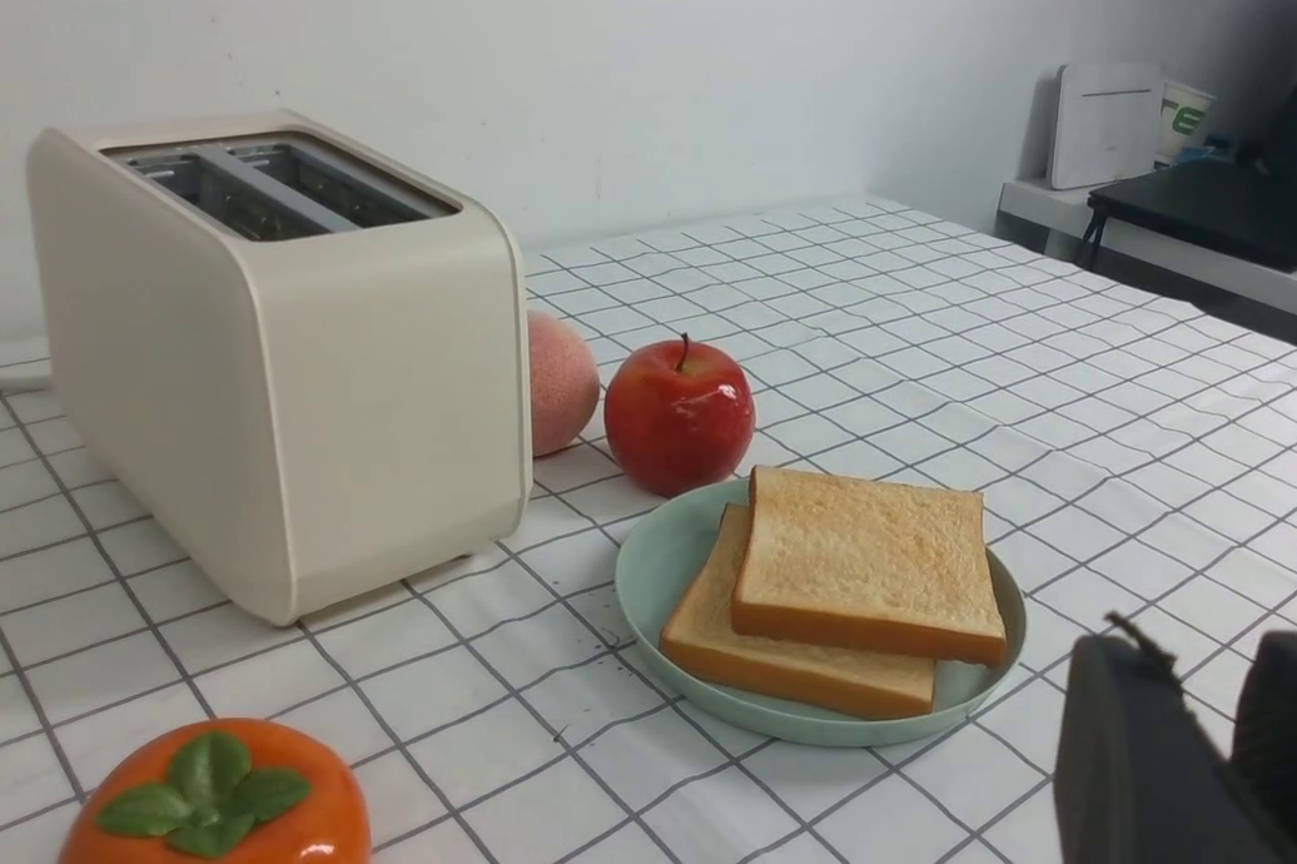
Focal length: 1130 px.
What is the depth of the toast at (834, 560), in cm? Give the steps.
Real size ≈ 10.6 cm
Endpoints: (747, 550), (990, 580)
Apparent size = √((990 - 747)² + (580 - 550)²) = 245 px
Distance from the camera = focal length · real size / apparent size = 1130 · 10.6 / 245 = 48.9 cm
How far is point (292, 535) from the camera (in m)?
0.418
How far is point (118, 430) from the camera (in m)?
0.495
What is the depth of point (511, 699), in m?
0.435
